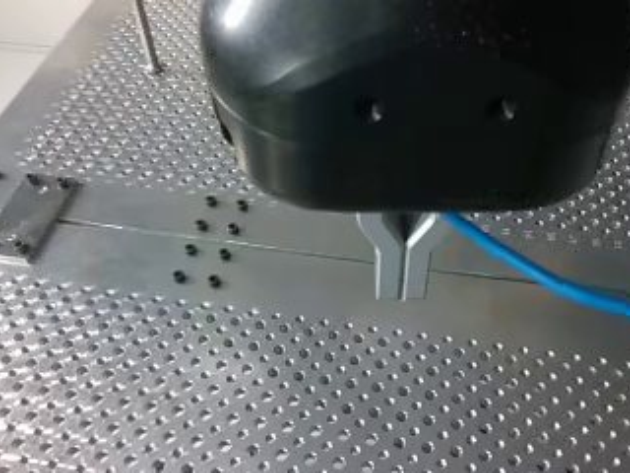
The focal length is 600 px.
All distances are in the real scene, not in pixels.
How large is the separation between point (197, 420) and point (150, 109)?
0.369 m

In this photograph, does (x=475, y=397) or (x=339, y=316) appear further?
(x=339, y=316)

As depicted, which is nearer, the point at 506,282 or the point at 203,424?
the point at 203,424

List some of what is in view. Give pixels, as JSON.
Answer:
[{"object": "thin blue cable", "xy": [571, 294]}]

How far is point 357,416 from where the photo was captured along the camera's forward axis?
1.404 ft

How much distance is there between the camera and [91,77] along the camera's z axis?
2.305ft

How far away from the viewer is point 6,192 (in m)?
0.585

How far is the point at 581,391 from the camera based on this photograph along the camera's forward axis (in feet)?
1.429

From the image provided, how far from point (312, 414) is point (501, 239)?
23.8cm

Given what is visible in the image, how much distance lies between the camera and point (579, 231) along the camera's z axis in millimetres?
539

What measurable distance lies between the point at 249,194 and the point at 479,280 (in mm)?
230

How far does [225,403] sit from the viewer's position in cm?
44.0

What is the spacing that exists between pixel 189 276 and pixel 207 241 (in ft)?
0.133

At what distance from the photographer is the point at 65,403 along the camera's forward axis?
17.34 inches

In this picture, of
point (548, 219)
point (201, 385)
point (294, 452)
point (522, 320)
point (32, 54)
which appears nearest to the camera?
point (294, 452)

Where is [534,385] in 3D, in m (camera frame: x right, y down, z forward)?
(0.167, 0.113, 0.442)

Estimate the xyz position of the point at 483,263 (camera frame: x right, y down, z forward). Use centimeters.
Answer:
(14.8, 2.3, 51.8)

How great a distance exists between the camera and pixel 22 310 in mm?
496
